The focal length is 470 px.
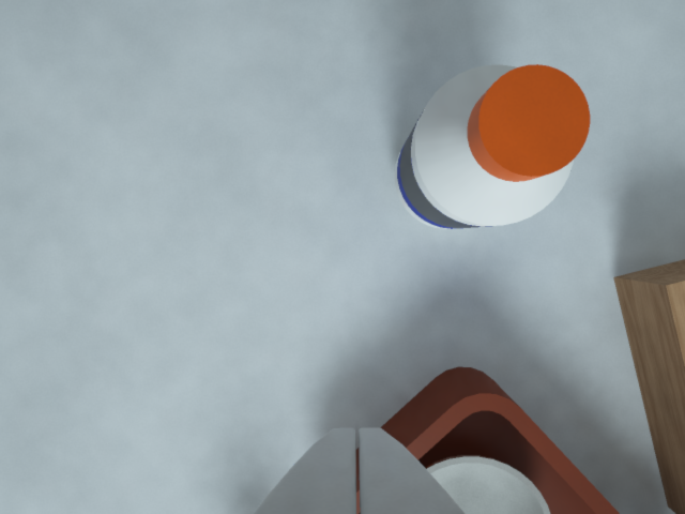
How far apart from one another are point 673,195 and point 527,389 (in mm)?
124

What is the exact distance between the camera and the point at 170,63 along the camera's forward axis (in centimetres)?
24.3

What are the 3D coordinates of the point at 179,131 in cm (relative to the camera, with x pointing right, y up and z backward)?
(-8.5, 6.5, -24.4)

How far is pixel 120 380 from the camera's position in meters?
0.251

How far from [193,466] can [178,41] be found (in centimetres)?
22.3

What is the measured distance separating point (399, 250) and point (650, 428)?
16.0 cm

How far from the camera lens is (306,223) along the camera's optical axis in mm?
245

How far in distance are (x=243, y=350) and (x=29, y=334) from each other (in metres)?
0.115

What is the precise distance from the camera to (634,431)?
246 millimetres

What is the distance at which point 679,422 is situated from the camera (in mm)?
218

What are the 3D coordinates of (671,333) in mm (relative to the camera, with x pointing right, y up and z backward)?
(145, -34, -207)

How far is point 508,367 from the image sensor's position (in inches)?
9.69

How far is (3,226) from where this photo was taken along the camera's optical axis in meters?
0.248

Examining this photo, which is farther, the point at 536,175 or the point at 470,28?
the point at 470,28

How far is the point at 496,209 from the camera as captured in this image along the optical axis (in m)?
0.156

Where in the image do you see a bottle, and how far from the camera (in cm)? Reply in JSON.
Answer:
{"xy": [492, 147], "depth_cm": 12.8}

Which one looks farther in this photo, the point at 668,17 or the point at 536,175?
the point at 668,17
